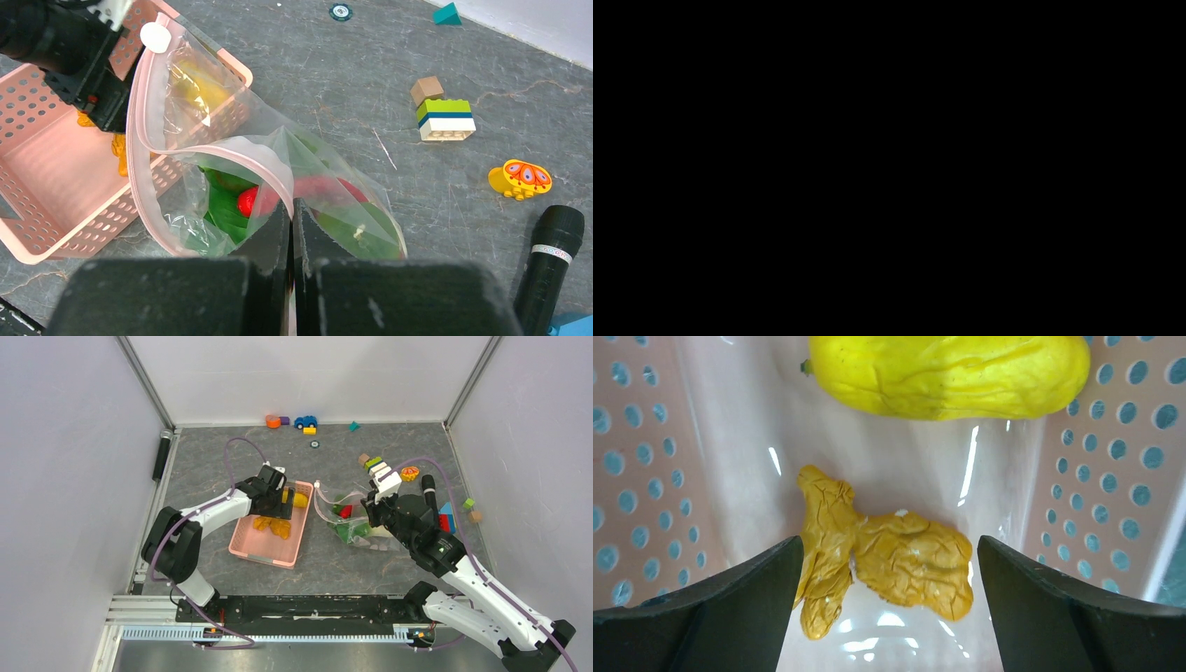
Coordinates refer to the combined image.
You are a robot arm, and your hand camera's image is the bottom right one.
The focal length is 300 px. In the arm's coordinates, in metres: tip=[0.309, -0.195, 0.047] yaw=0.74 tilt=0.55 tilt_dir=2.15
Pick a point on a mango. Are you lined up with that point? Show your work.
Mango: pixel (943, 372)
Spot straight below the gripper: (887, 525)
Gap right in the image: about 0.020 m
Gap up in the image: about 0.077 m
Image right, in the arm's axes = (cos(yaw), sin(yaw)) = (cos(0.74), sin(0.74)) = (0.738, 0.674)
Image up, in the arm's axes = (-sin(yaw), cos(yaw)) = (-0.674, 0.738)
Move = gap right * image right + gap up * image up = 0.020 * (0.738, 0.674) + 0.077 * (-0.674, 0.738) = (-0.037, 0.070) m
Target = tip + move = (0.309, -0.195) + (-0.037, 0.070) = (0.272, -0.125) m
Length of the move = sqrt((-0.037)^2 + 0.070^2) = 0.079 m
Lined up (within 0.02 m)? 0.079 >= 0.02, so no
